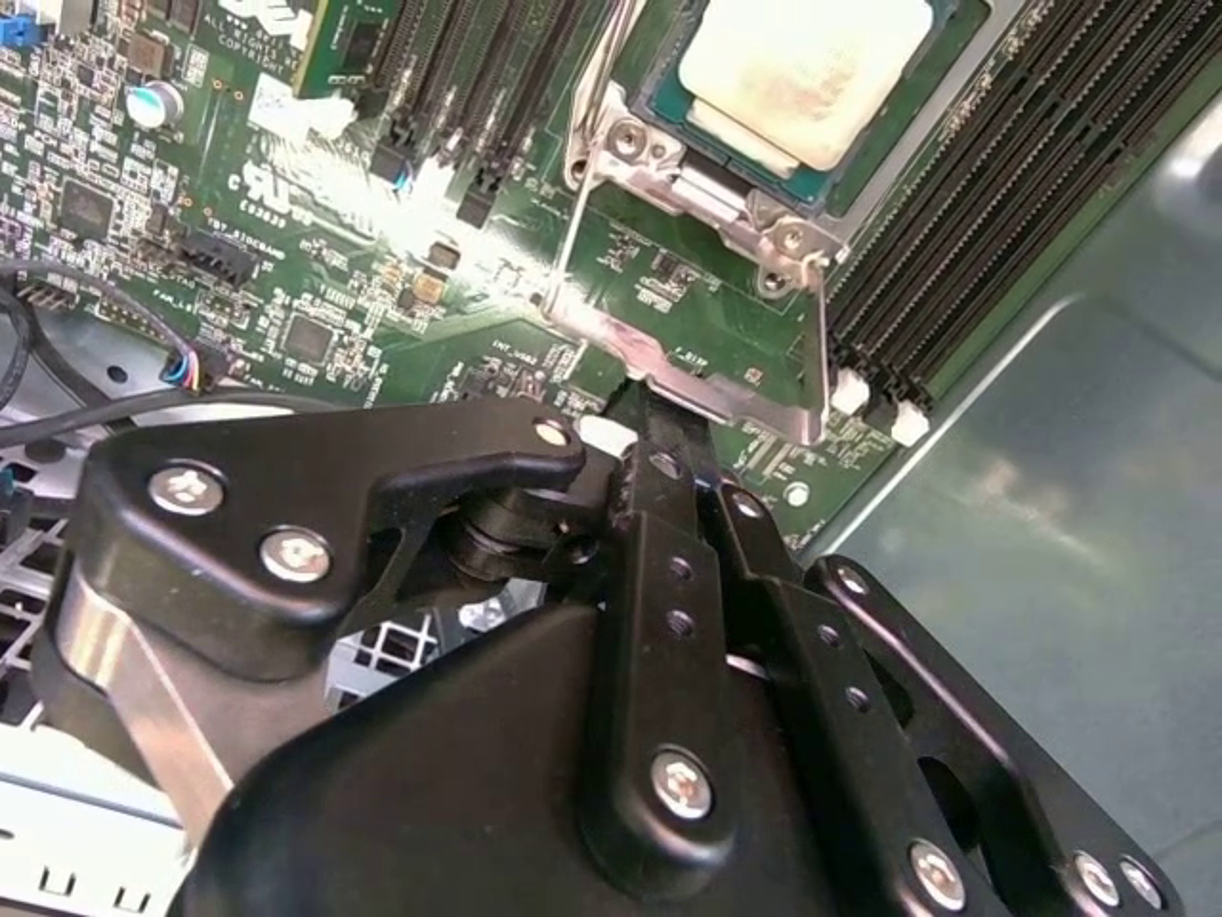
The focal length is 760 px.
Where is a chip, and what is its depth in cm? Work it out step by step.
Pixel: (86, 211)
Edge pixels: (59, 205), (112, 215)
Size in the image = sqrt((112 - 59)^2 + (215 - 205)^2) = 54 px
Physical size: about 1.2 cm
Depth = focal length * physical size / size in the image = 760 * 1.2 / 54 = 16.9 cm
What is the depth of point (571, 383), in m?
0.211
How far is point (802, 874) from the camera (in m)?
0.067
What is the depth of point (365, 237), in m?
0.188
